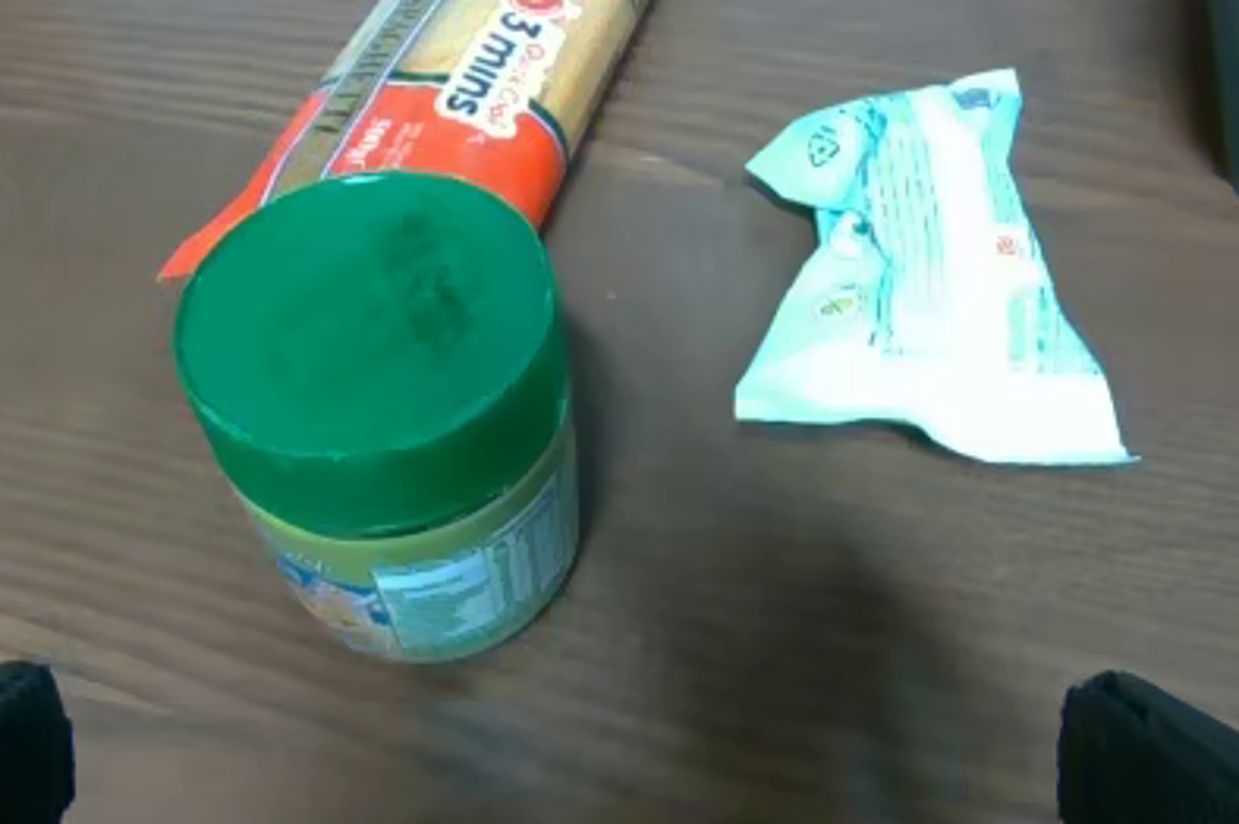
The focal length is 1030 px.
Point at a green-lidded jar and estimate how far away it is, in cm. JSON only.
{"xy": [369, 319], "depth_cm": 17.1}
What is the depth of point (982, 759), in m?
0.200
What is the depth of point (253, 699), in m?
0.216
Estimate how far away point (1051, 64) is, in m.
0.335
